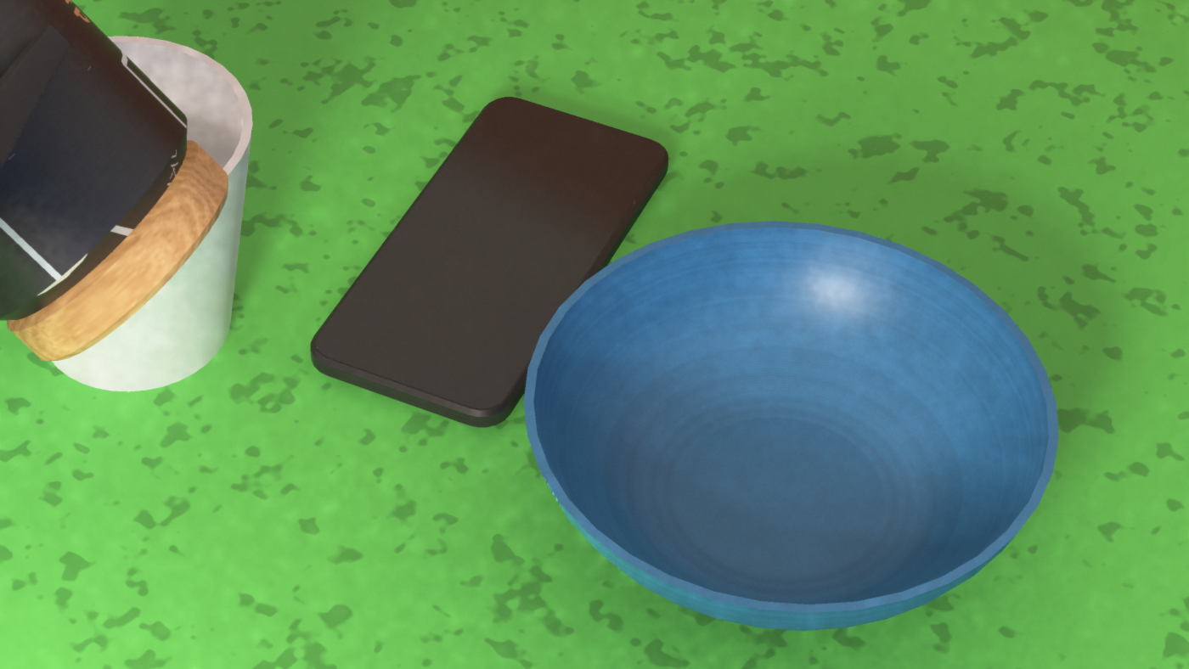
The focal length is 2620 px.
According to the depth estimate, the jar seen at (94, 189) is 0.628 meters from the camera.
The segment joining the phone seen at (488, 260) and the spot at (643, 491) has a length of 0.113 meters.
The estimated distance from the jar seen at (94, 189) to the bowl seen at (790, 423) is 0.294 meters.
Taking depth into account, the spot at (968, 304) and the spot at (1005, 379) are 0.028 meters apart.
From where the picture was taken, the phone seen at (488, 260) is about 0.894 meters away.
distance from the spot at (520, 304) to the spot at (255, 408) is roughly 0.096 meters
